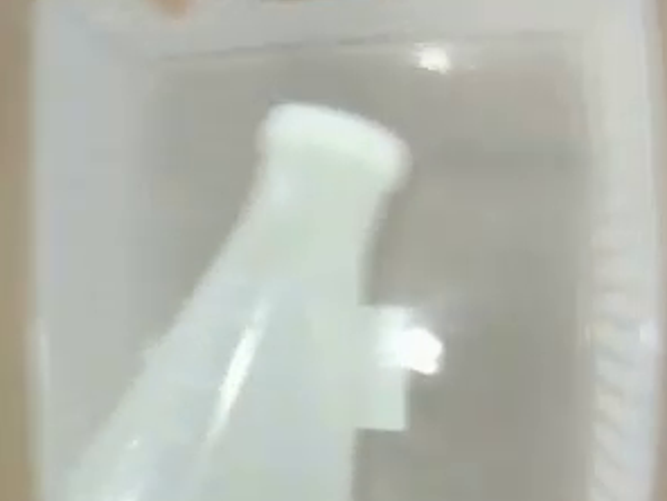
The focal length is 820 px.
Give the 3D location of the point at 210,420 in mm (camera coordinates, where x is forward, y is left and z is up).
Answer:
(270, 41, -57)

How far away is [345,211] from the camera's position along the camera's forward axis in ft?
0.97

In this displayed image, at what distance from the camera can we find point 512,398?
0.33 m

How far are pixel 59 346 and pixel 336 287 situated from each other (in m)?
0.11

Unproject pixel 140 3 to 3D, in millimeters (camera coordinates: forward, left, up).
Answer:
(293, 69, 94)

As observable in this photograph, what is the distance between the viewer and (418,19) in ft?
1.05

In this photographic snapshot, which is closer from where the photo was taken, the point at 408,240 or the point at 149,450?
the point at 149,450

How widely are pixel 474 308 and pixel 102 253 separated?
152 millimetres

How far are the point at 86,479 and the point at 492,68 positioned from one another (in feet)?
0.74

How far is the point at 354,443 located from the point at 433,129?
134mm

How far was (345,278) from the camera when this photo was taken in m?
0.31

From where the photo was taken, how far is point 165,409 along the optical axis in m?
0.27

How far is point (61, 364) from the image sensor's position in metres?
0.29

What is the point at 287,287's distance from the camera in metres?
0.29

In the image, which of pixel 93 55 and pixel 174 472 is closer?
pixel 174 472

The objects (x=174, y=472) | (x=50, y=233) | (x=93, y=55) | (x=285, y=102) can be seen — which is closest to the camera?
(x=174, y=472)

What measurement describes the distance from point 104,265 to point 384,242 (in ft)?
0.38

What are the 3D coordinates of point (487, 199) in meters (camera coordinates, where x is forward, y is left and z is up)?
(0.330, -0.063, 0.021)

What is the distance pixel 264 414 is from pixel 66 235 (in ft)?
0.33

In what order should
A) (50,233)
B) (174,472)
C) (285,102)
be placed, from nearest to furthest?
1. (174,472)
2. (50,233)
3. (285,102)

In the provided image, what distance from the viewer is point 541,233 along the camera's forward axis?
0.33 metres

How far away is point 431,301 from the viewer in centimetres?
33.2

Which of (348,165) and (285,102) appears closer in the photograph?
(348,165)
